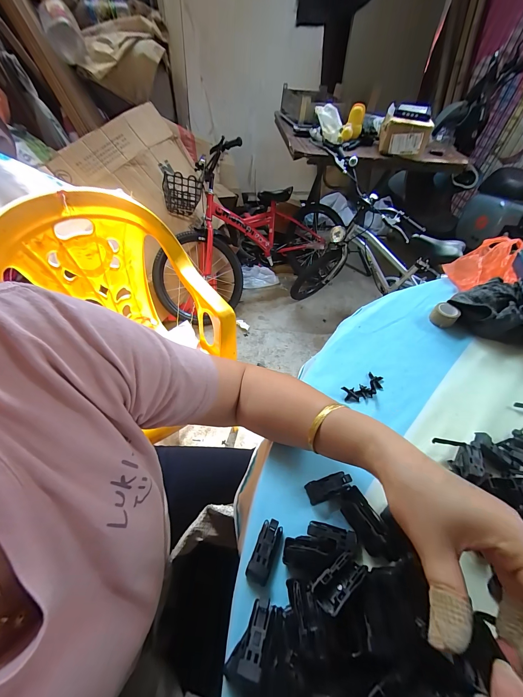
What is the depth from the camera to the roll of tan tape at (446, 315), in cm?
44.8
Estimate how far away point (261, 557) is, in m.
0.245
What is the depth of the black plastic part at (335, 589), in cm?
19.9
